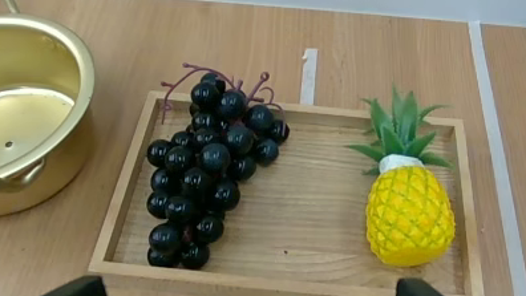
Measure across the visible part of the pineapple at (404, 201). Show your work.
Real size ~ 12.3 cm
Edge pixels: (393, 97), (412, 266)
Apparent size = sqrt((412 - 393)**2 + (266 - 97)**2) = 170 px
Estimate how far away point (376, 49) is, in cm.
50.2
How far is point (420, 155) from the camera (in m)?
0.37
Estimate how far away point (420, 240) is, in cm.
32.3
